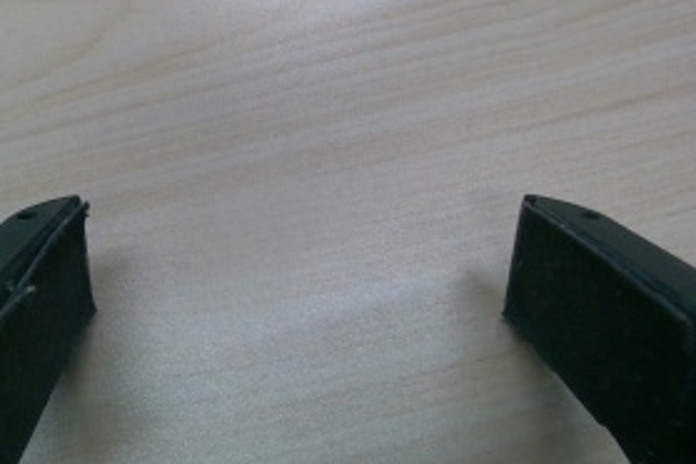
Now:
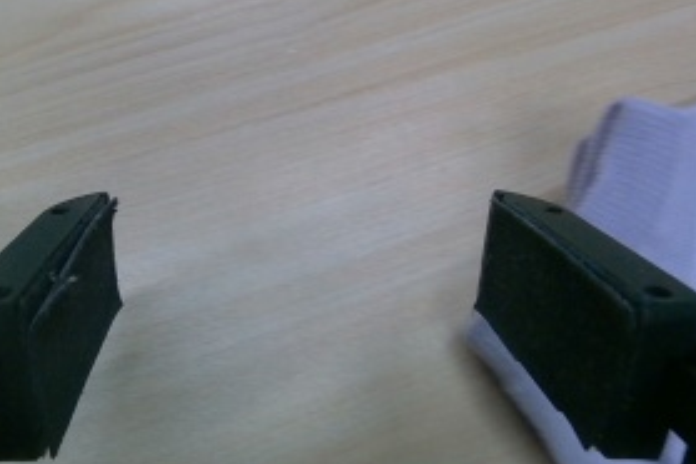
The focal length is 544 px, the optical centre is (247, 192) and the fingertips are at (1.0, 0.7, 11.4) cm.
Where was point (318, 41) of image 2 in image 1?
[569, 43]
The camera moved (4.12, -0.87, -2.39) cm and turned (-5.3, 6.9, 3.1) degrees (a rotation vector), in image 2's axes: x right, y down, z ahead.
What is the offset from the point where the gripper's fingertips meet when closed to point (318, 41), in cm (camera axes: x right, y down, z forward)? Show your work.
In image 1: (569, 43)
Lens distortion: small
With the camera's turn undone = (569, 43) rotated by (5.3, -6.9, -3.1) degrees = (485, -17)
Shift in x = 485 − 318 = 167 px
Pixels from centre = 485 − 247 = 238 px
Depth = (focal length × move right − pixels from centre × move ahead) / shift = (544 × 4.12 − 238 × (-2.39)) / 167 = (2241.28 − (-568.82)) / 167 = 2810.1 / 167 = 16.8 cm
Right of the camera = (x − centre x) × depth / focal length = (318 − 247) × 16.8 / 544 = 2.2 cm
Down from the camera = (y − centre y) × depth / focal length = (41 − 192) × 16.8 / 544 = -4.7 cm
Offset = (right, down, depth) − fingertips = (2.2, -4.7, 16.8) − (1.0, 0.7, 11.4) = (1.2, -5.4, 5.4) cm
Between the fingers? no
